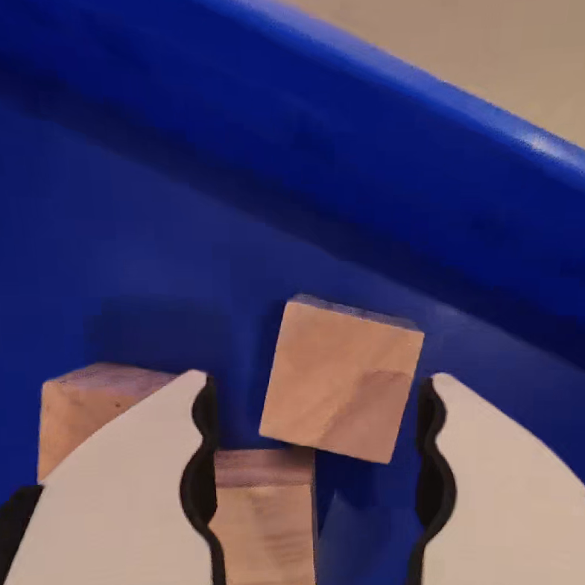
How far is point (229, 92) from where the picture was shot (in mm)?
142

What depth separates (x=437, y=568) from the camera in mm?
72

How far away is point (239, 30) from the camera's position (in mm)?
108

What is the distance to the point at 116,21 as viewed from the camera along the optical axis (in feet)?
0.435

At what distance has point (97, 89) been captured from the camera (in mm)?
200

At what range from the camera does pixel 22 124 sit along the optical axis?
21.2 cm

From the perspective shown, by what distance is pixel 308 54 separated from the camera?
104mm

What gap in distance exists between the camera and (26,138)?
212 millimetres
